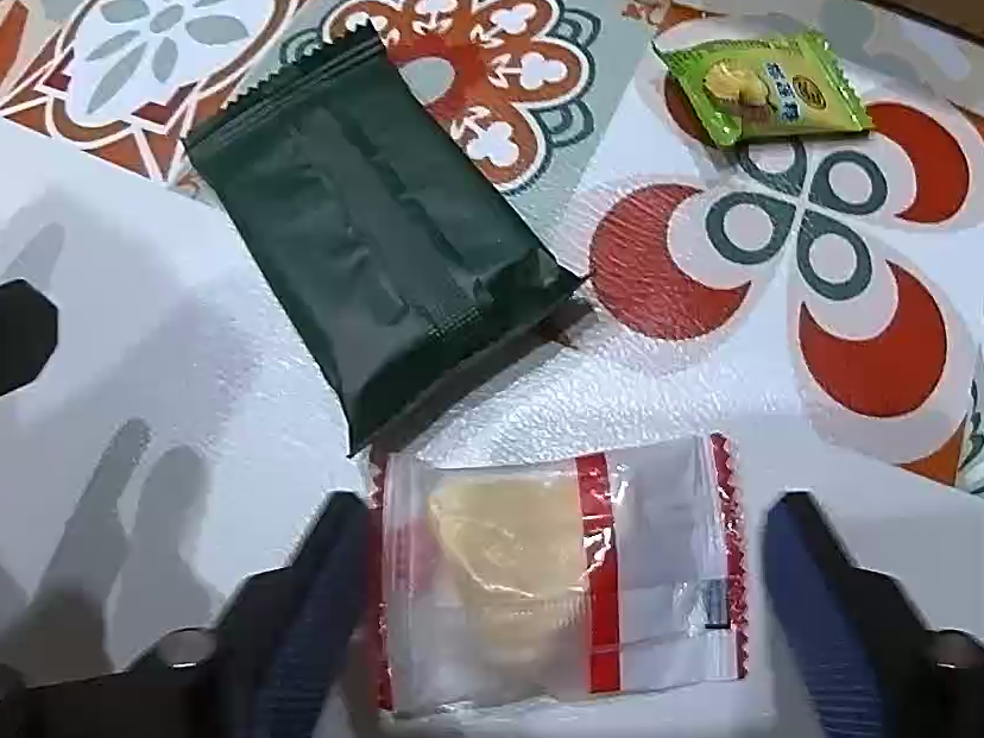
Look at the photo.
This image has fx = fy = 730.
Suppose a pointer is wrongly resting on the yellow snack packet near 560,588 instead of the dark green packet near 382,250. To fix it, should it slide left or right in the picture?
A. left
B. right
A. left
Is it a mistake to think the dark green packet near 382,250 is larger in real life than the small light green packet near 768,89?
A. no
B. yes
A. no
From the camera's viewpoint, would 'go left of the small light green packet near 768,89' be a good hint for finding the yellow snack packet near 560,588?
A. yes
B. no
A. yes
Could a hand that only just wraps around the dark green packet near 382,250 manage to wrap around the small light green packet near 768,89?
A. yes
B. no
A. yes
If you convert top-origin pixel y to y-up coordinates using y' = height - y, which has the larger y', the small light green packet near 768,89 or the yellow snack packet near 560,588?
A. the yellow snack packet
B. the small light green packet
B. the small light green packet
To narrow the gap between the dark green packet near 382,250 and the small light green packet near 768,89 by nudging only the small light green packet near 768,89, which side of the small light green packet near 768,89 do you touch, left or right, in the camera's view?
A. left
B. right
B. right
